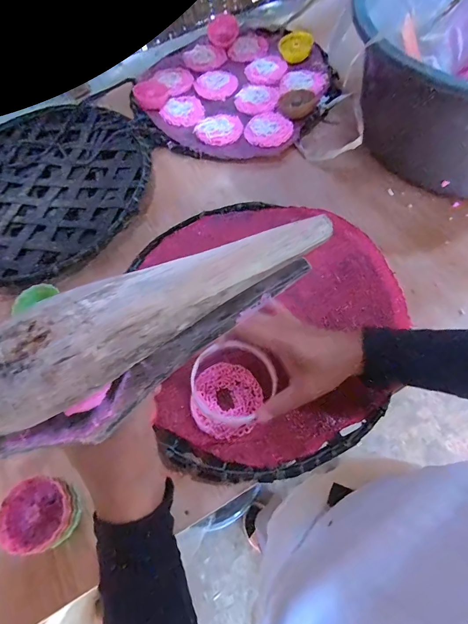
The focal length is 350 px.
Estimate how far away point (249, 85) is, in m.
0.607
